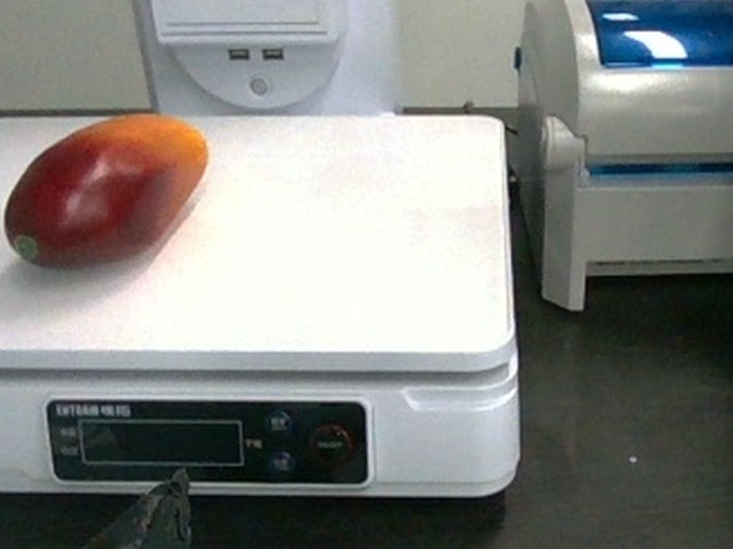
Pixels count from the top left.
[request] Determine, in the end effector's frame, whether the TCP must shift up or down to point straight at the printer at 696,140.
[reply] down
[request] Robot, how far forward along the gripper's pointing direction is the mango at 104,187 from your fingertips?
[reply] roughly 11.1 inches
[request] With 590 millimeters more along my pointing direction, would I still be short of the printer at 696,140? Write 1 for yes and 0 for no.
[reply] 0
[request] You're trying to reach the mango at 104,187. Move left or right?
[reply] left
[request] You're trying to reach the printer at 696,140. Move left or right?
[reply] right
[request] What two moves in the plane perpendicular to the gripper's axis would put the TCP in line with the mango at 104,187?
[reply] left by 6.6 inches / down by 3.2 inches
